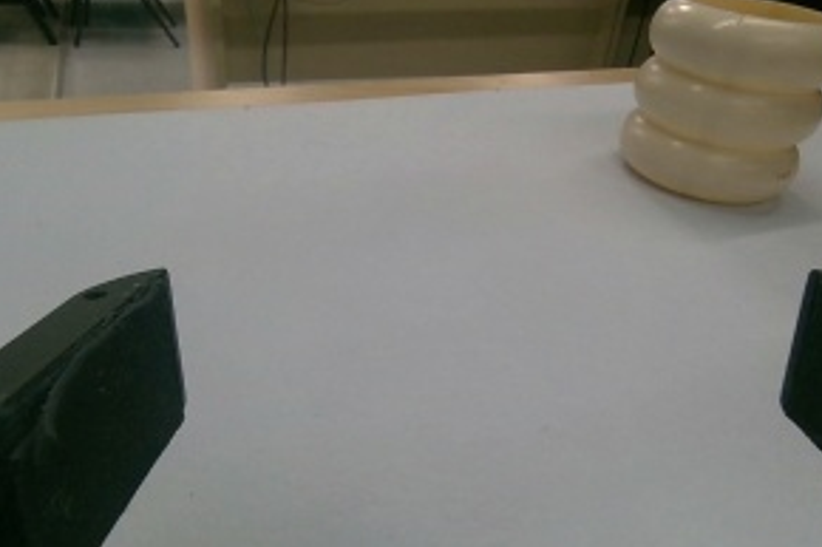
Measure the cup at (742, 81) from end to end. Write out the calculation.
True size ≈ 12.4 cm
Edge pixels: (709, 200), (766, 1)
Size in pixels = √((766 - 709)² + (200 - 1)²) = 207 px
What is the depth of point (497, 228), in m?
0.309
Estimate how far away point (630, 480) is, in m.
0.186
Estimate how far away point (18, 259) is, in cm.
25.1
